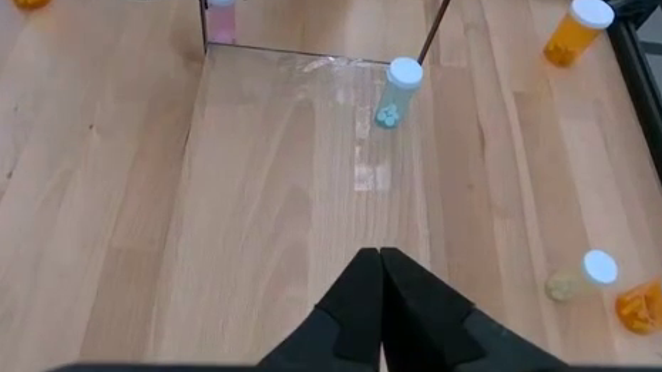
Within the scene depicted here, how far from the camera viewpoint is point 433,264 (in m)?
0.400

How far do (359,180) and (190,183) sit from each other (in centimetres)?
13.4

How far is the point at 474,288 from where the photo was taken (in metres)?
0.395

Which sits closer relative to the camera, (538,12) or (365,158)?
(365,158)

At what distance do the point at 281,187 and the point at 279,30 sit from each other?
8.97 inches

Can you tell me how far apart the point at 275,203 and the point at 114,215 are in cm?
13.9

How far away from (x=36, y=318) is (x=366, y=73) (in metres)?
0.339

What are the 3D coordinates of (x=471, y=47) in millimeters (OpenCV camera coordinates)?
(164, -161, 545)

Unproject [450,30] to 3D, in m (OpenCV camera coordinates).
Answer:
(0.142, -0.184, 0.555)

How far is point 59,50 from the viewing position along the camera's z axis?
0.460 metres

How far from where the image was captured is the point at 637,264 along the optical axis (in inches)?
16.97

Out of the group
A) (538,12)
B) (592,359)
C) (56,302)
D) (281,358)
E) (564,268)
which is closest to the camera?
(281,358)

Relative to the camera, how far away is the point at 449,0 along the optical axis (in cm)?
57.5

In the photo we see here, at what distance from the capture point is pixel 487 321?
72 millimetres

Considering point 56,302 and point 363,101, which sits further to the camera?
point 363,101

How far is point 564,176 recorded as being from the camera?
0.471 m

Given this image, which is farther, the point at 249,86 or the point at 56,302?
the point at 249,86

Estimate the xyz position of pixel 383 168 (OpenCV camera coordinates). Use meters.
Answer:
(0.044, -0.014, 0.390)

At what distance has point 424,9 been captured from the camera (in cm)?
56.8

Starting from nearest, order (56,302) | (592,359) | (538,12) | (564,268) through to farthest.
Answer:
(56,302), (592,359), (564,268), (538,12)

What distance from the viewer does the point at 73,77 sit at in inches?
17.58

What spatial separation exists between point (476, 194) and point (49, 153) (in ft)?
1.276

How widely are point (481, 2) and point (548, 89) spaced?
0.147m
